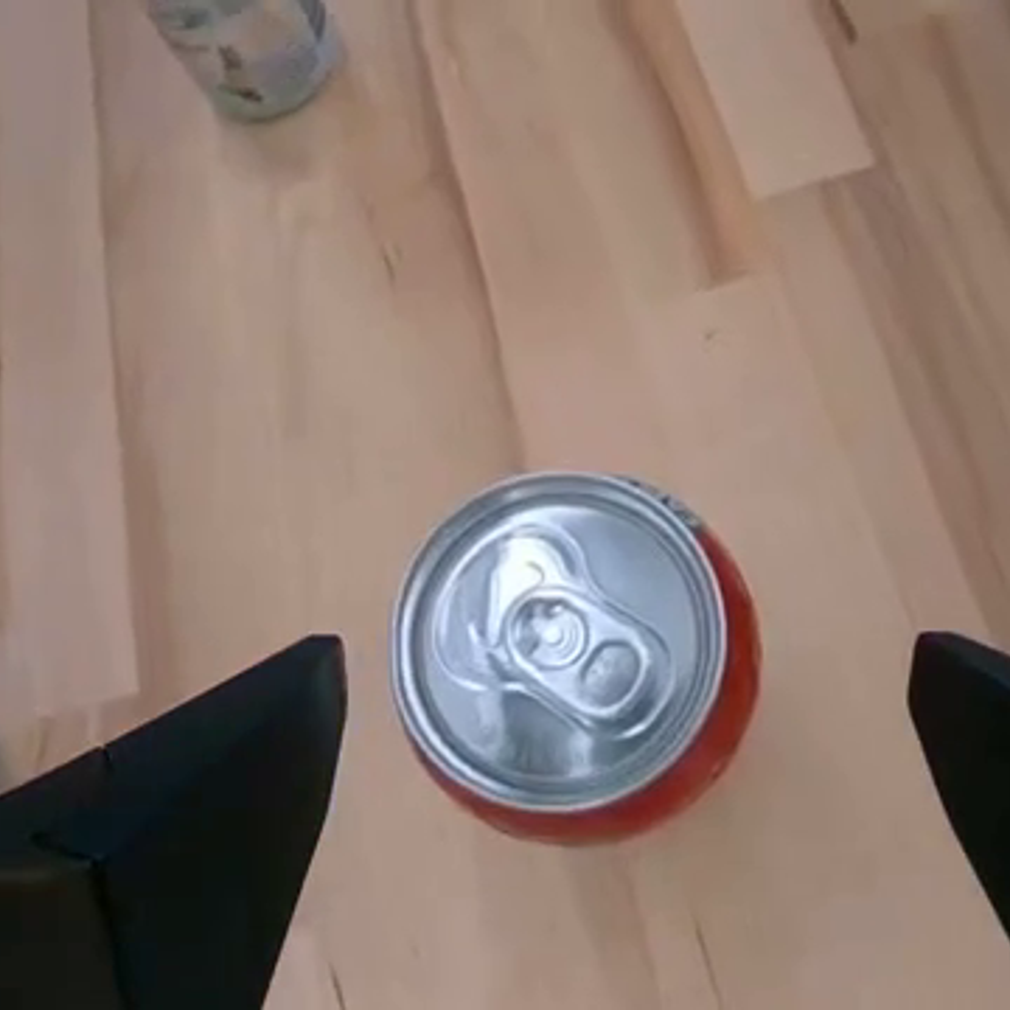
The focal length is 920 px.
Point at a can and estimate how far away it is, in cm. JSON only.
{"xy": [576, 629], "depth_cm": 14.2}
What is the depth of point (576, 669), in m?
0.140
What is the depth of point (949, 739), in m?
0.099
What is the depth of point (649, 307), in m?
0.296
